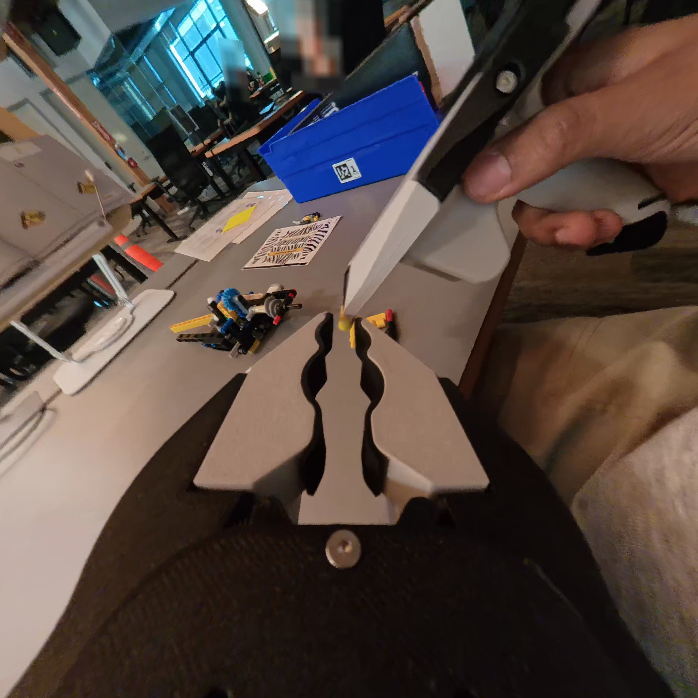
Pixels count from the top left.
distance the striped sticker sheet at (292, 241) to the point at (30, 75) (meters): 7.680
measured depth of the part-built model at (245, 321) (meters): 0.308
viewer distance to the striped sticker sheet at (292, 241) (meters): 0.448
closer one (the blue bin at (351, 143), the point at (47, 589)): point at (47, 589)
